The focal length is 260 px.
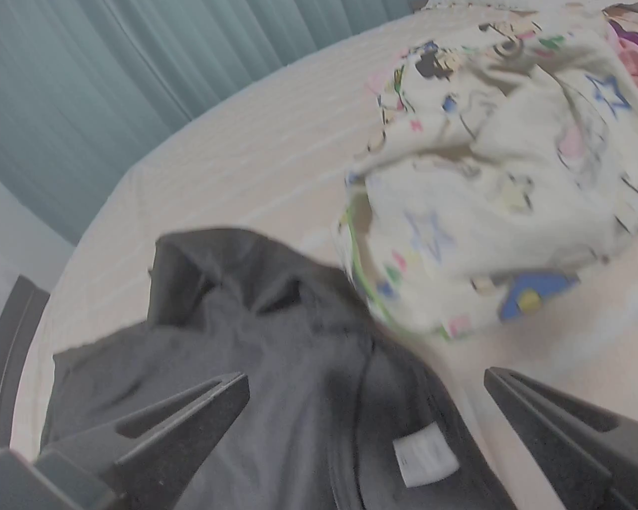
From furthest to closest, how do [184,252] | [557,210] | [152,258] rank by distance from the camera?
[152,258] > [184,252] > [557,210]

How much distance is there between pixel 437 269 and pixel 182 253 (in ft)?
0.636

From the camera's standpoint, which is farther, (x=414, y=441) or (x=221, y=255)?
(x=221, y=255)

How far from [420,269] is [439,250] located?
0.039ft

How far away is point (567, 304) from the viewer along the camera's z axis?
97 millimetres

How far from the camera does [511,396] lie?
2.46 inches

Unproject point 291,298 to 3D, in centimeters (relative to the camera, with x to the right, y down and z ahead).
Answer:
(-1.9, 3.0, 18.4)

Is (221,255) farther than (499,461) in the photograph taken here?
Yes

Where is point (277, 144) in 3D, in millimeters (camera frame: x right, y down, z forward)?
(-64, -163, 367)

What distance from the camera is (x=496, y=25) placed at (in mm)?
129

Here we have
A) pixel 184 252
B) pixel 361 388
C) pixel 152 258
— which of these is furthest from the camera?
pixel 152 258

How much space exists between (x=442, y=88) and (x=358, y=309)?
154 millimetres

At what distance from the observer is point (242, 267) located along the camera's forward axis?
203 millimetres

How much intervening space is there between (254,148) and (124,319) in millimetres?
309

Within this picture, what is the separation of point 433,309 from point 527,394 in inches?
2.09

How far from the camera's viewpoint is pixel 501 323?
0.366 feet

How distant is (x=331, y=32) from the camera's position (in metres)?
1.046

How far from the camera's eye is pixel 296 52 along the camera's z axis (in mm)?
1112

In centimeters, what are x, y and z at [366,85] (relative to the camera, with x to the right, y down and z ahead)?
(7.0, -27.8, 37.2)

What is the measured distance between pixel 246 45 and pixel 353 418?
59.71 inches

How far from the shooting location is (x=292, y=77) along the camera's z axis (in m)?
0.667

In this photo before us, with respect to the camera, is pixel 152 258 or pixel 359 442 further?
pixel 152 258

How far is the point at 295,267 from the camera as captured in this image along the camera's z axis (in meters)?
0.190
